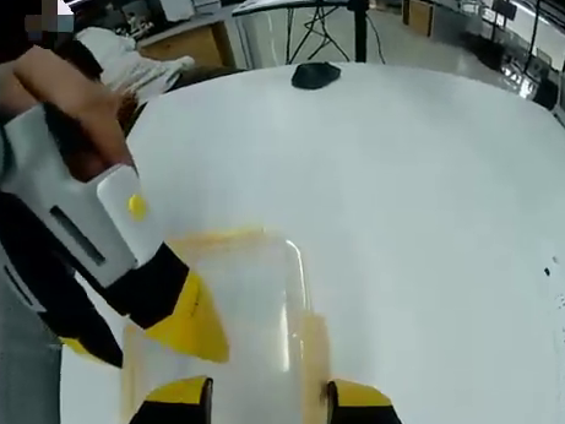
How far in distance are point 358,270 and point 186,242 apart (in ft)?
0.557

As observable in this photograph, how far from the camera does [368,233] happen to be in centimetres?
23.7

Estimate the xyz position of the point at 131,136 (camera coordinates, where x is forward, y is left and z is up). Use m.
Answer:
(0.408, 0.273, 0.152)

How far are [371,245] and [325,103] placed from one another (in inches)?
9.95

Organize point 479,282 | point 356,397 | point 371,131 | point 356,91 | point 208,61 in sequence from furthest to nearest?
point 208,61, point 356,91, point 371,131, point 479,282, point 356,397

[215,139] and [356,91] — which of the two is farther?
[356,91]

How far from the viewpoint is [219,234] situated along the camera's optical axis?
25.2 cm

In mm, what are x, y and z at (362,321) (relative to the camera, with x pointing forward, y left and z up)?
(188, -66, -86)

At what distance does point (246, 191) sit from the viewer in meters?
0.282

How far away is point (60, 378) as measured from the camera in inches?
6.46

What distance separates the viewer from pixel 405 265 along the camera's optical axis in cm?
21.3

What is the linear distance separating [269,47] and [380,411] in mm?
2199

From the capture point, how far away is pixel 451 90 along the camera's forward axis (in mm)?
417

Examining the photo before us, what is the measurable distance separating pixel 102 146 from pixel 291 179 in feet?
0.742

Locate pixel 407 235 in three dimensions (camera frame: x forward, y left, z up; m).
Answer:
(0.231, -0.122, -0.019)

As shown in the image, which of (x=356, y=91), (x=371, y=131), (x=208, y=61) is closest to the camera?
(x=371, y=131)

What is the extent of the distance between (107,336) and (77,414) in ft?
0.567

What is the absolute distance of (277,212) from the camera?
261mm

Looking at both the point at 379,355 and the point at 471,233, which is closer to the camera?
the point at 379,355

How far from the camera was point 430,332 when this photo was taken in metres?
0.175

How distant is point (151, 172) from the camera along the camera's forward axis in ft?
1.081

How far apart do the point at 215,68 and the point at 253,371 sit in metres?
0.959

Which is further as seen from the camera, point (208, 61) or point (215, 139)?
point (208, 61)
